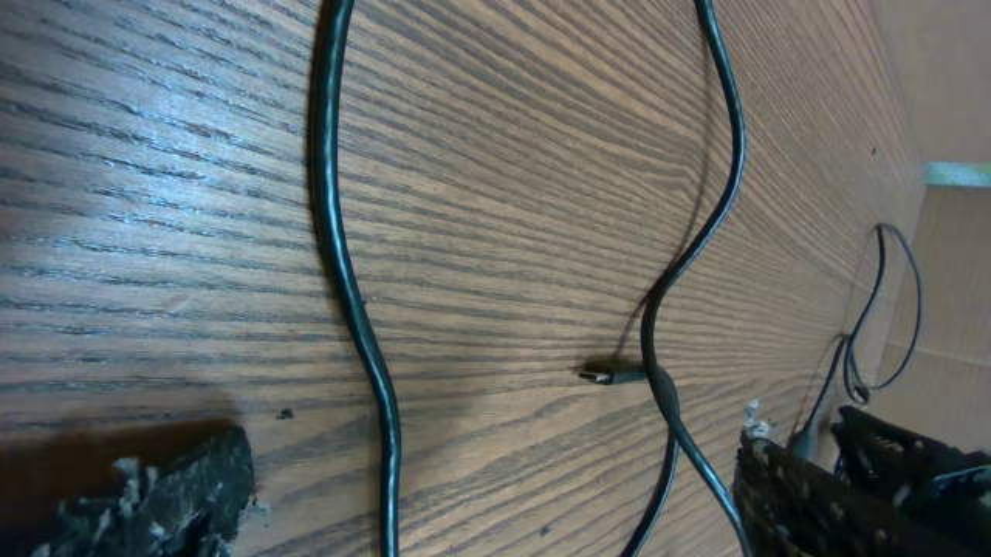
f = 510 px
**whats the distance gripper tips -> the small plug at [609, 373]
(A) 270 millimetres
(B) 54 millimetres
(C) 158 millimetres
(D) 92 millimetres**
(D) 92 millimetres

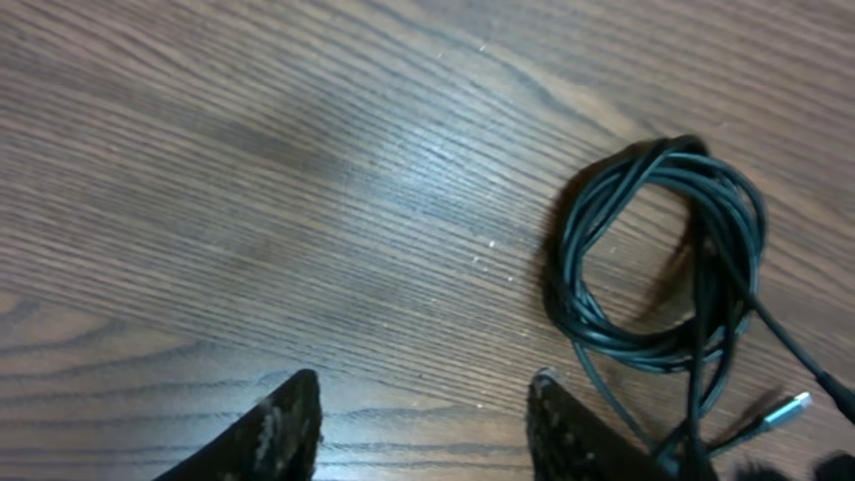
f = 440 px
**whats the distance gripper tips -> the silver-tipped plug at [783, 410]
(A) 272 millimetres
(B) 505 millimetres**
(A) 272 millimetres

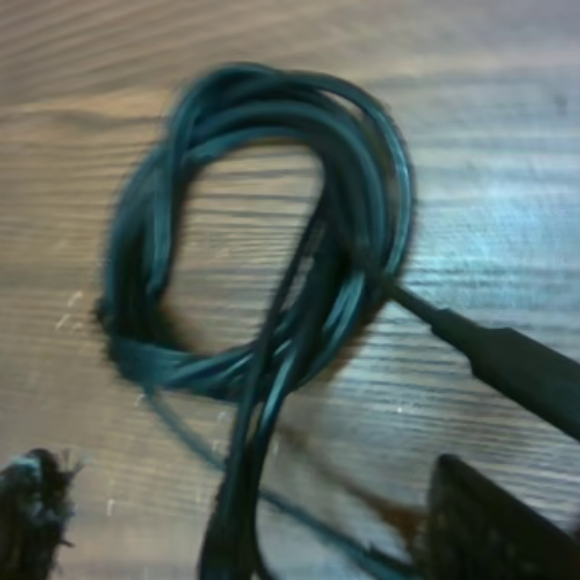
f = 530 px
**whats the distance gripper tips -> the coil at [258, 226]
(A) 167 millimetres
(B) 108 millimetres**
(B) 108 millimetres

